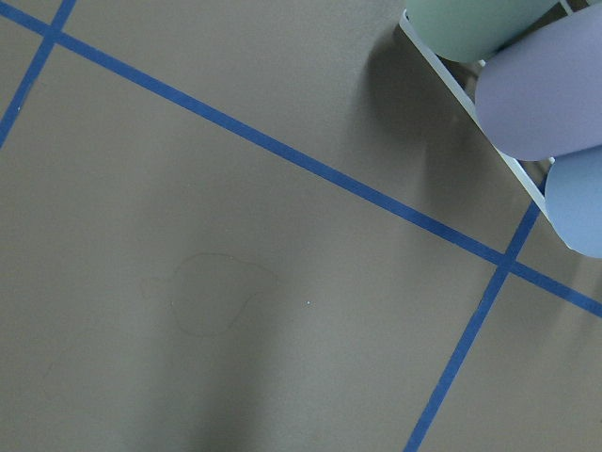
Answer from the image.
Give me the range from the camera to point (210, 62).
[1] 33.7 centimetres
[2] 67.9 centimetres
[1]

Please tell me the depth of point (340, 168) as seen from the camera.
[1] 33.6 centimetres
[2] 52.0 centimetres
[1]

Find the depth of point (295, 330).
[1] 16.9 centimetres
[2] 33.7 centimetres
[2]

What's nearer the camera in this picture, point (183, 298) or point (500, 26)?
[1] point (500, 26)
[2] point (183, 298)
[1]

How far is point (528, 110) from where the picture was taken?
[1] 205.0 centimetres
[2] 48.6 centimetres
[3] 99.8 centimetres
[4] 23.7 centimetres
[4]

Point (89, 175) closer than 80 centimetres to the lens?
[1] No
[2] Yes
[2]

